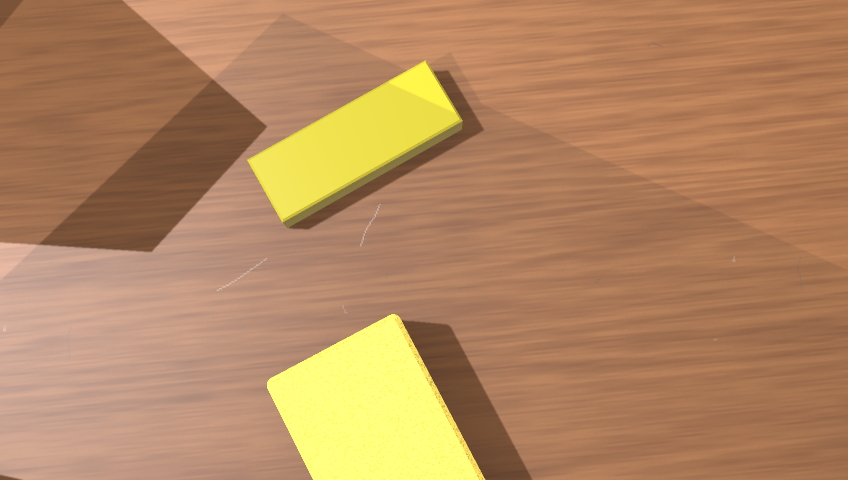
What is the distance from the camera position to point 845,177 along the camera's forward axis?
0.410 m

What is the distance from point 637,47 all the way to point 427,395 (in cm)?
17.6

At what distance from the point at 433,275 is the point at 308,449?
0.089 metres

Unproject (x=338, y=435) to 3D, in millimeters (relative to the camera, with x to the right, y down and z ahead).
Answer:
(-32, 73, 362)

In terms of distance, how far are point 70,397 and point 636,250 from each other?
9.46 inches

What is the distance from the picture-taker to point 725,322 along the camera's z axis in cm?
40.1

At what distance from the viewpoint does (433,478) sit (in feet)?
1.179

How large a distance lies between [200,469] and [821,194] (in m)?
0.280

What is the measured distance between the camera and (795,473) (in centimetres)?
39.2

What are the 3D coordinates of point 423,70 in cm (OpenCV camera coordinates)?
(0.0, -7.0, 40.1)

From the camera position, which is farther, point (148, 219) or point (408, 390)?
point (148, 219)

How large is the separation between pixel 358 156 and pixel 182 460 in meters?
0.142

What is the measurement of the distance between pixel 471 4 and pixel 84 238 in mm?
192

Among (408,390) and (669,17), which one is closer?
(408,390)

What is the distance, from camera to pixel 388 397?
36.4cm

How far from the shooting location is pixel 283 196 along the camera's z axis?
1.291ft

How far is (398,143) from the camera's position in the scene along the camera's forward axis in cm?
39.6

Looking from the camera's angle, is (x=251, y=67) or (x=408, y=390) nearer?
(x=408, y=390)

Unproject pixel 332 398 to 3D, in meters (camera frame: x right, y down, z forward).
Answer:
(-0.034, 0.059, 0.364)

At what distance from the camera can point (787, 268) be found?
1.326ft

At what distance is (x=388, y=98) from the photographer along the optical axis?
399 mm
